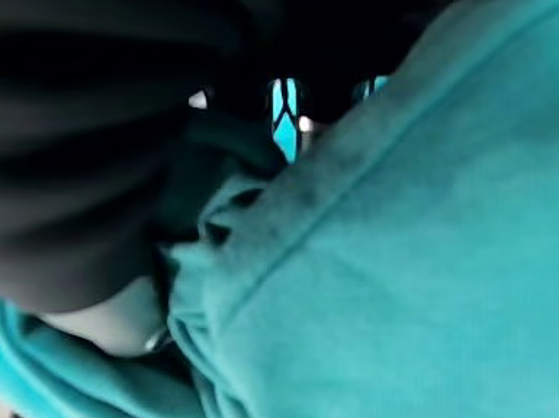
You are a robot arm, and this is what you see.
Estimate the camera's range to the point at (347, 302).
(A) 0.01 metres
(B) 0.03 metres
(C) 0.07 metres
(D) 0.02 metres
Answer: C
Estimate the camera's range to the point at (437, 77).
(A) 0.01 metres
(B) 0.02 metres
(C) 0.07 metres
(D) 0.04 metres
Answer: C
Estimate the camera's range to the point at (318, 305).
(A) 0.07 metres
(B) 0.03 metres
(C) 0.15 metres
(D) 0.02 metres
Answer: A
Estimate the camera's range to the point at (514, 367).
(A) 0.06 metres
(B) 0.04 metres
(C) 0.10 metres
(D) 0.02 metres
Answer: C
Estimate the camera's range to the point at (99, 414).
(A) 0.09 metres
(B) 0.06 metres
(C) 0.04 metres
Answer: A
